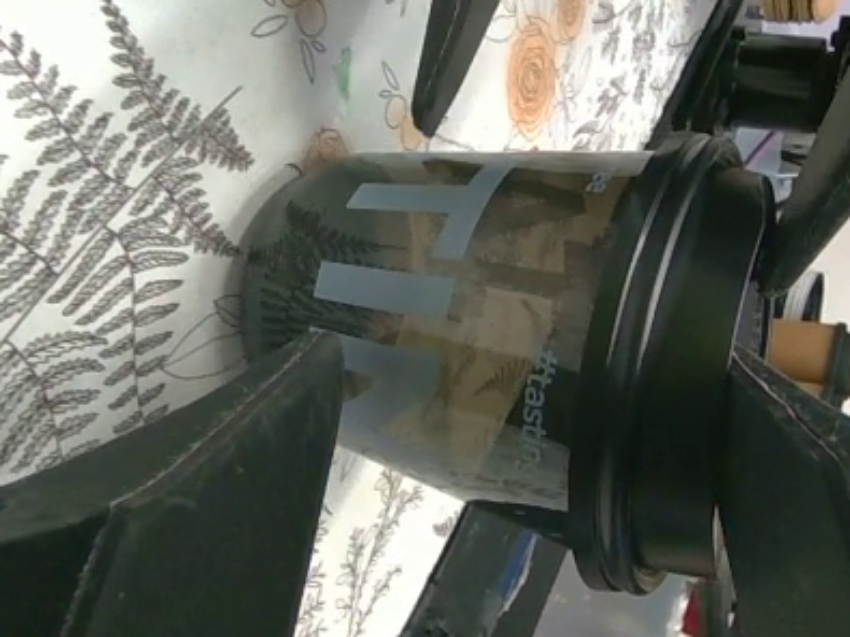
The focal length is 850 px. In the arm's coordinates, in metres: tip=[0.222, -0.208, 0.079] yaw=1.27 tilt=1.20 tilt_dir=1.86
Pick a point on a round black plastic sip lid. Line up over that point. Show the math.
Round black plastic sip lid: at (693, 222)
Spot straight below the gripper: (337, 316)
Error right in the picture: about 0.011 m
Error up in the picture: about 0.024 m
Picture right, in the arm's axes = (cos(yaw), sin(yaw)) = (cos(1.27), sin(1.27)) = (0.296, 0.955)
Picture up, in the arm's axes = (-sin(yaw), cos(yaw)) = (-0.955, 0.296)
Move = error right * picture right + error up * picture up = 0.011 * (0.296, 0.955) + 0.024 * (-0.955, 0.296) = (-0.020, 0.018) m
Target = tip + move = (0.222, -0.208) + (-0.020, 0.018) = (0.202, -0.190) m
Distance to move = sqrt((-0.020)^2 + 0.018^2) = 0.027 m
Lined up before moving (within 0.02 m)? 0.027 >= 0.02, so no
